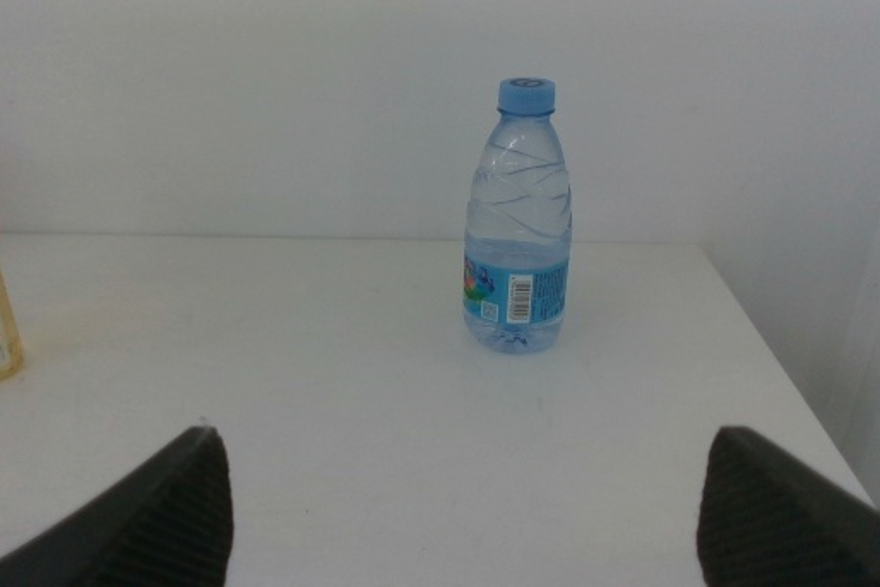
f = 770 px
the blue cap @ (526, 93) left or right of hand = right
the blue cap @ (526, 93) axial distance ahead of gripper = 0.334 m
